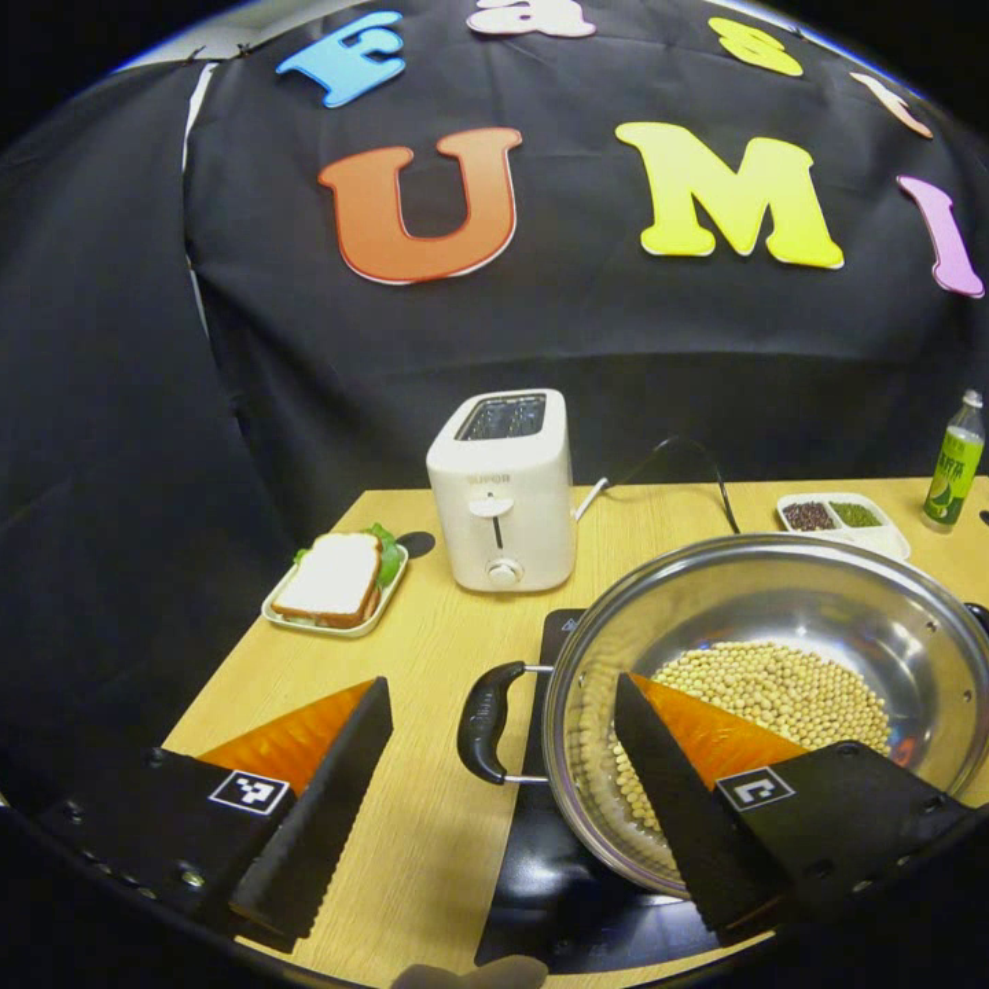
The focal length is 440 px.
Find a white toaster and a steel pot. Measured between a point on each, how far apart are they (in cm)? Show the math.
White toaster: pixel (503, 488), depth ≈ 35.3 cm
Steel pot: pixel (802, 591), depth ≈ 24.7 cm
Offset in the image plane ≈ 22.1 cm
Depth offset = 35.3 - 24.7 = 10.6 cm
Straight-line distance = sqrt(offset in the image plane^2 + depth offset^2) = sqrt(22.1^2 + 10.6^2) = 24.5 cm
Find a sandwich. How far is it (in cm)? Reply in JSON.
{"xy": [335, 583], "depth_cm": 39.1}
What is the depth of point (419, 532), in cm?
53.3
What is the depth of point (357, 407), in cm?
63.3
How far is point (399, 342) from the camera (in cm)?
57.9
